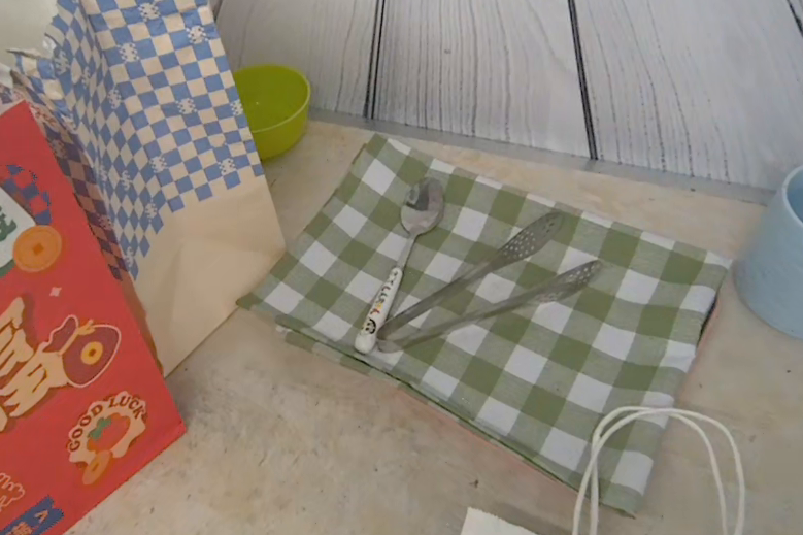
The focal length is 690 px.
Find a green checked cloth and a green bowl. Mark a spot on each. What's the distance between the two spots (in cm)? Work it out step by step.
Green checked cloth: pixel (532, 371), depth ≈ 48.3 cm
Green bowl: pixel (277, 126), depth ≈ 63.5 cm
Gap across the image ≈ 26.3 cm
Depth gap = 63.5 − 48.3 = 15.2 cm
Total distance = √(gap across the image² + depth gap²) = √(26.3² + 15.2²) = 30.4 cm
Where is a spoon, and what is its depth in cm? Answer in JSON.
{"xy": [422, 207], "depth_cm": 58.6}
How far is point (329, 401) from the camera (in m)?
0.495
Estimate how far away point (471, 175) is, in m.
0.597
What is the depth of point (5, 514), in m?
0.418
